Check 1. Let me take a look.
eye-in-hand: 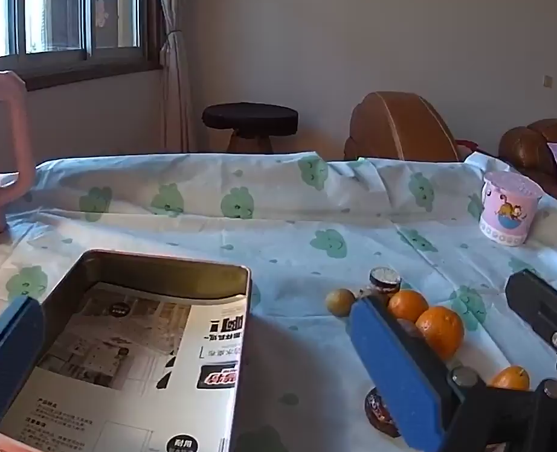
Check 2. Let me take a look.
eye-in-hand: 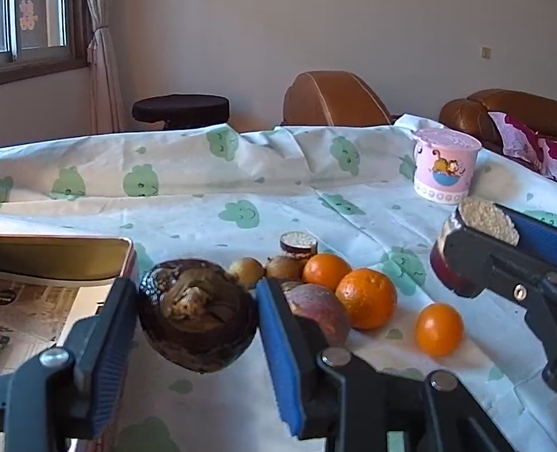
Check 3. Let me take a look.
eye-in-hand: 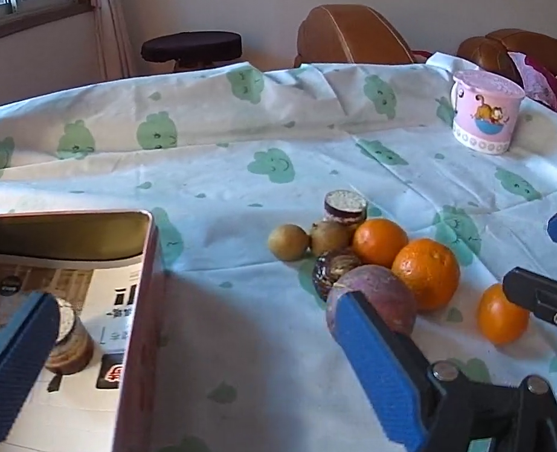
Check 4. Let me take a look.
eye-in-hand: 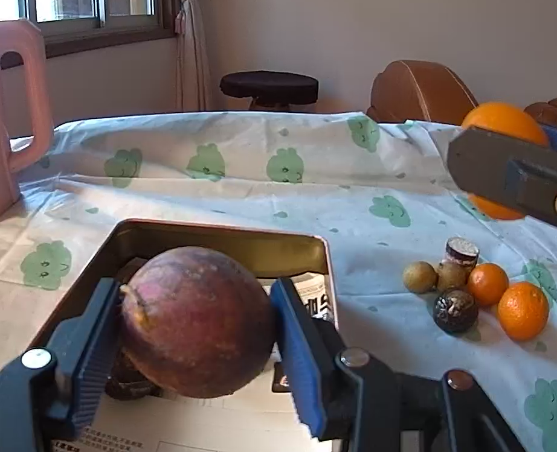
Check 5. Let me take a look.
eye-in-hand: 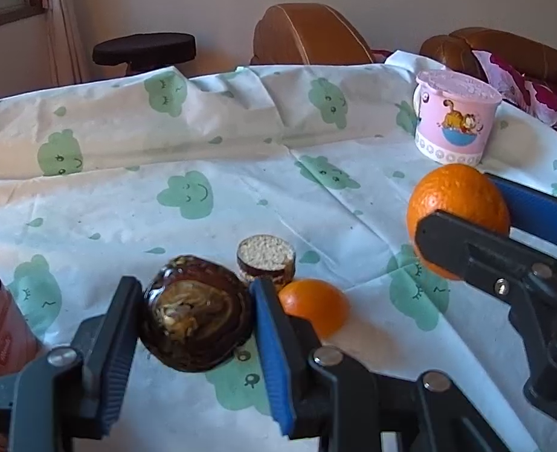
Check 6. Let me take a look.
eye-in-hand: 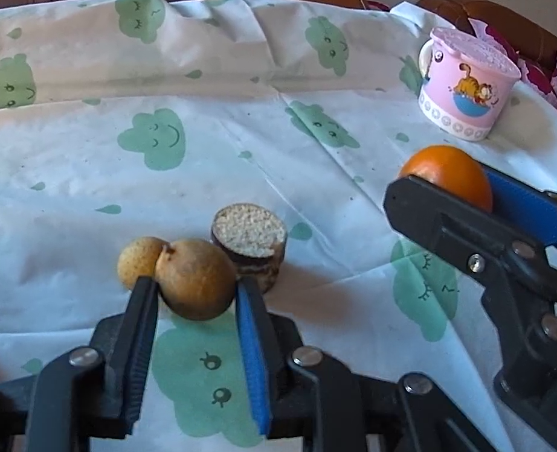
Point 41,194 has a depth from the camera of 17.0cm.
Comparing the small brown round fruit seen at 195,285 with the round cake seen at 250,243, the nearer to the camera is the small brown round fruit.
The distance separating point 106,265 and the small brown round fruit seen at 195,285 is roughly 6.8cm.
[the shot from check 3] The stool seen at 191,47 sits 179.2cm from the camera.
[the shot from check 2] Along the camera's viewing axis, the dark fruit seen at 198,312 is 10.5cm out.
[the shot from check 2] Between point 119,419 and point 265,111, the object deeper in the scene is point 265,111.
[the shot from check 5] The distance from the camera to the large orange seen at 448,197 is 12.3cm.
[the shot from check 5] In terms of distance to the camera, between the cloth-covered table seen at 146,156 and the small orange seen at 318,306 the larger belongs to the cloth-covered table.
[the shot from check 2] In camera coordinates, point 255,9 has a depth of 220.2cm.
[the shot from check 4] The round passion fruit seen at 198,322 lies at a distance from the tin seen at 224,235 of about 16.8cm.
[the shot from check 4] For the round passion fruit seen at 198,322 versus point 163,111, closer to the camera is the round passion fruit seen at 198,322.
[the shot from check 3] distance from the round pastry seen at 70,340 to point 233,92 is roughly 33.3cm
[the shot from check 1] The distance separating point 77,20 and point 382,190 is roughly 178.5cm.
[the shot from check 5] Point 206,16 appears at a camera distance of 207.1cm.
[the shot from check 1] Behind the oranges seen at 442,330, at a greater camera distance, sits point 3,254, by 6.2cm.
